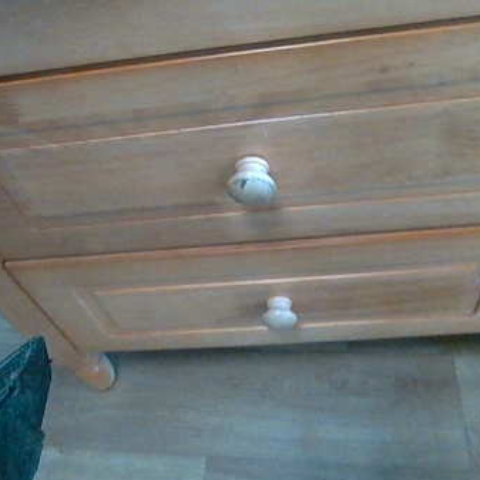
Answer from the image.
fingertips to the drawer at (124, 147) = 8.3 in
